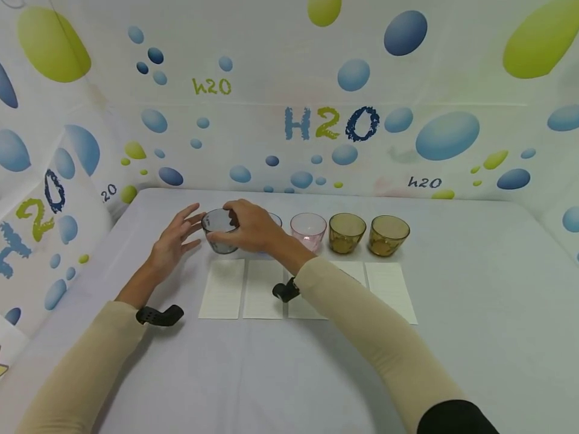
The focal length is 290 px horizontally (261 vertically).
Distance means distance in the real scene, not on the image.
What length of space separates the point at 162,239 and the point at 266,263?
21.6 centimetres

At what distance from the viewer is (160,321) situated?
0.437 metres

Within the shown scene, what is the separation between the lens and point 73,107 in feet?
1.797

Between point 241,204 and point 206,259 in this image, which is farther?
point 206,259

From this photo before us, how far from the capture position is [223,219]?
0.560 m

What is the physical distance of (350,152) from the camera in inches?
26.71

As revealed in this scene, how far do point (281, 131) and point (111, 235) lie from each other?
46.2 centimetres

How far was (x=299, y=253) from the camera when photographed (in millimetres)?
464

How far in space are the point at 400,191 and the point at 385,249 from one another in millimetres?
245

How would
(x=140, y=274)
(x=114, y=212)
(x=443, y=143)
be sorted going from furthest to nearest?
1. (x=114, y=212)
2. (x=443, y=143)
3. (x=140, y=274)

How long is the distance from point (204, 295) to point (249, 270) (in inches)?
3.94

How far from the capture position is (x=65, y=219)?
49.5 cm

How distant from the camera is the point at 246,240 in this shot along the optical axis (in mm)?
469

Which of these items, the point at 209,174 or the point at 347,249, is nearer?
the point at 347,249

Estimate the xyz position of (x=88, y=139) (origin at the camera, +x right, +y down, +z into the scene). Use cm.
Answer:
(-44.3, -19.0, 61.4)

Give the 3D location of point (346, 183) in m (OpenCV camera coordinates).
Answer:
(0.146, -0.096, 0.754)

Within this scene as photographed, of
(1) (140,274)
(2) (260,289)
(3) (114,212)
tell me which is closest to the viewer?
(1) (140,274)

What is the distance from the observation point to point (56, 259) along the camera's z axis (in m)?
0.474

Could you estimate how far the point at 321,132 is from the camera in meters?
0.640

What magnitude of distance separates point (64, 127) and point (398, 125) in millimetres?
664

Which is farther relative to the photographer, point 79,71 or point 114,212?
point 114,212

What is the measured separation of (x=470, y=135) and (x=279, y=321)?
0.590 meters

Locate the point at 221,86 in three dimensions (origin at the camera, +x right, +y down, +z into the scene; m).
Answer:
(-0.135, -0.290, 0.570)
